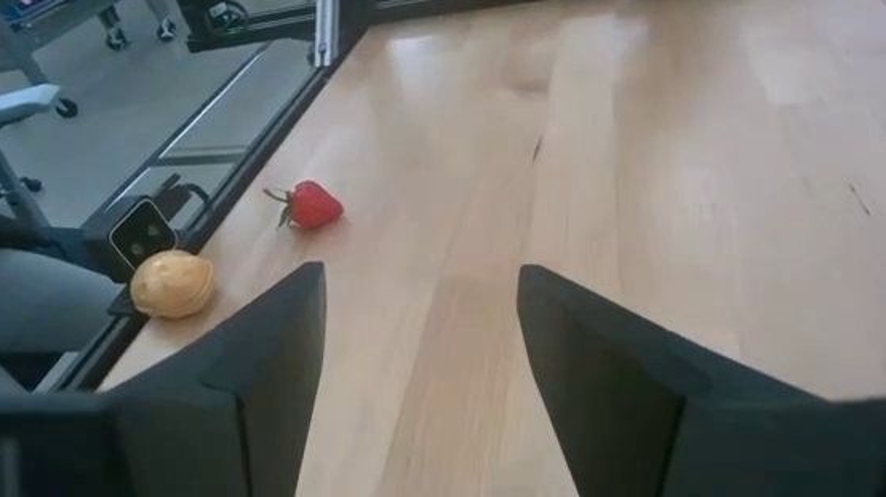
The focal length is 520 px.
<question>To stack the tan toy potato at 173,283 on top of the red strawberry at 314,208, which way across the picture must the tan toy potato at 173,283 be moved, right or left?</question>
<answer>right</answer>
<question>Suppose the red strawberry at 314,208 is centered in the frame; which way should the camera turn to center the tan toy potato at 173,283 instead, right or left?</question>
<answer>left</answer>
<question>Cropping in from just one edge, from which edge, bottom or top, would the tan toy potato at 173,283 survive longer than the red strawberry at 314,208?</question>
<answer>top</answer>
